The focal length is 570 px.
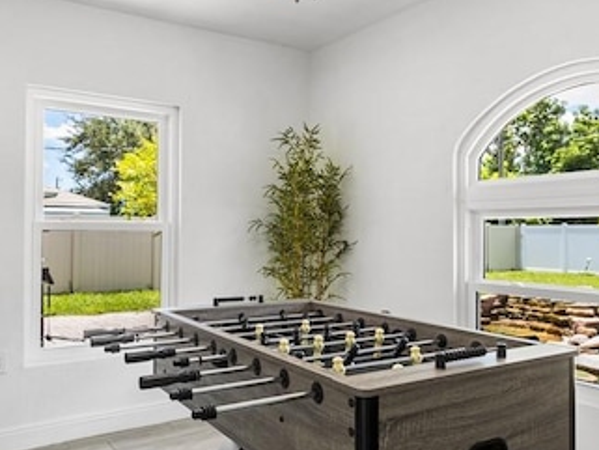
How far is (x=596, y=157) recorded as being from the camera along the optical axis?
2.64m

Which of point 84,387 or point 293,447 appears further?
point 84,387

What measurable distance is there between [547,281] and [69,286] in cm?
271

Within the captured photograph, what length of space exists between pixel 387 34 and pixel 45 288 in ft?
8.58

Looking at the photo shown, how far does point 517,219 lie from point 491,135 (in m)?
0.47

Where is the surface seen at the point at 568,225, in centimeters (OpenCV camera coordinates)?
(129, 0, 272)

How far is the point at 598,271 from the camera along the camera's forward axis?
8.54ft

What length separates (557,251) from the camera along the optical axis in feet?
9.06

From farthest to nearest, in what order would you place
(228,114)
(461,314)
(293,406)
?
(228,114) > (461,314) > (293,406)

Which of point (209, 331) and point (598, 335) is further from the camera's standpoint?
point (598, 335)

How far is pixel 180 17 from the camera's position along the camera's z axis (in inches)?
143

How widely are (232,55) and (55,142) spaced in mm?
1344

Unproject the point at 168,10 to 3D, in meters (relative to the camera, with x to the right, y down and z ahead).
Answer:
(-0.80, -1.31, 3.49)

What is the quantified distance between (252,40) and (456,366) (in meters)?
3.20

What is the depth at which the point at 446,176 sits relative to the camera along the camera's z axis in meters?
3.18

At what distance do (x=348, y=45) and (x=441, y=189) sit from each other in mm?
1361

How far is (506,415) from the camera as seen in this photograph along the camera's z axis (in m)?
1.45

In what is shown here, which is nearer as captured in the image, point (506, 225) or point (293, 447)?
point (293, 447)

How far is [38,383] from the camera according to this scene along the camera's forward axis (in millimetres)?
3218

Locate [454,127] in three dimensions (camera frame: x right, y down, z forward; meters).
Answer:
(0.85, -0.53, 3.14)

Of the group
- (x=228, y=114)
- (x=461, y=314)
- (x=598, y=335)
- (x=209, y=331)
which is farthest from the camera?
(x=228, y=114)

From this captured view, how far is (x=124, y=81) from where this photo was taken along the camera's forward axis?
3552mm

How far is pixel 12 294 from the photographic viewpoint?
10.3 ft
